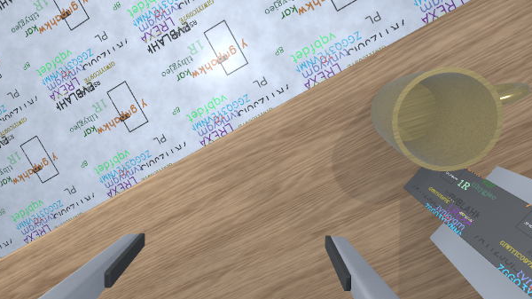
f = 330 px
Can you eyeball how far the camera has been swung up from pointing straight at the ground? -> around 12 deg
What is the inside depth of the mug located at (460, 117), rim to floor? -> around 95 mm
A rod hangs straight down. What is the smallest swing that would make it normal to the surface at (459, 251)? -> around 90 deg
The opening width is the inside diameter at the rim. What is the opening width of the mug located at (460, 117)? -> around 73 mm
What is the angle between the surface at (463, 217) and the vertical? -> around 19 deg
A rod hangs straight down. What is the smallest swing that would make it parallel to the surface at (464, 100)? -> around 3 deg
